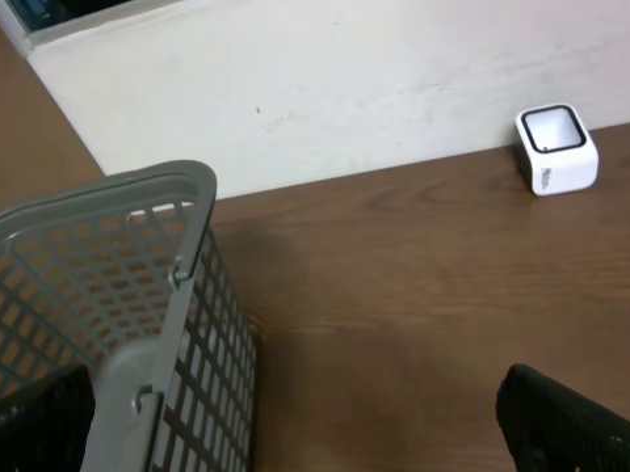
1. Is the spot at (408, 126) more than 17 in from where the picture was taken?
yes
2. Find out if the spot at (292, 403) is farther than 8 in from the camera
yes
3. what is distance of the spot at (503, 302) to the camera
Tell me briefly.
The depth at the spot at (503, 302) is 21.5 in.
4. For the spot at (466, 248) and the spot at (303, 154), whose distance to the camera is larger? Use a full sentence.
Between the spot at (466, 248) and the spot at (303, 154), the greater distance from the camera belongs to the spot at (303, 154).
5. Can you tell how far the spot at (568, 116) is from the camera? Use a full sentence.
The camera's distance to the spot at (568, 116) comes out to 25.7 in.
6. Guess how far the spot at (463, 181) is from the lens. Use a full sentence.
The spot at (463, 181) lies at roughly 28.7 in from the camera.
7. How far apart, point to point, are the spot at (463, 181) and the spot at (568, 116)? Use a full sentence.
As the crow flies, the spot at (463, 181) to the spot at (568, 116) is 6.8 in.
8. If I drew a straight line from the spot at (303, 154) to the spot at (466, 248), how long would it be? Use a full sentence.
The distance from the spot at (303, 154) to the spot at (466, 248) is 13.2 in.
